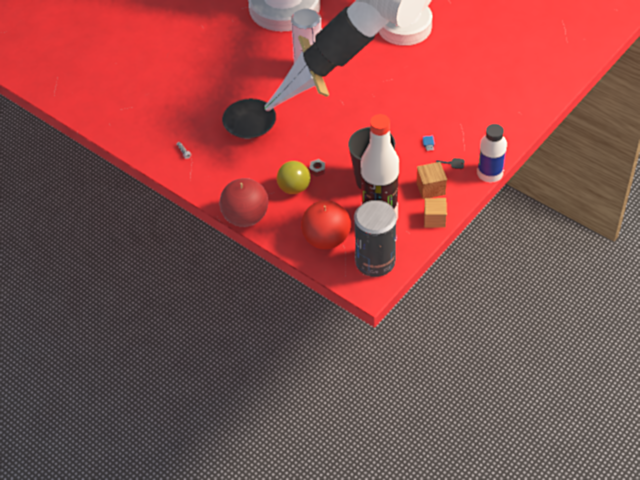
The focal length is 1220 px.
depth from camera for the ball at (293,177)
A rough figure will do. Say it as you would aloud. Two hundred six centimetres
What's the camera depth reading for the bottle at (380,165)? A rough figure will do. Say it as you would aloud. One hundred ninety-three centimetres
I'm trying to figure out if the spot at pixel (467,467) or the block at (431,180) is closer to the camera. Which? The block at (431,180)
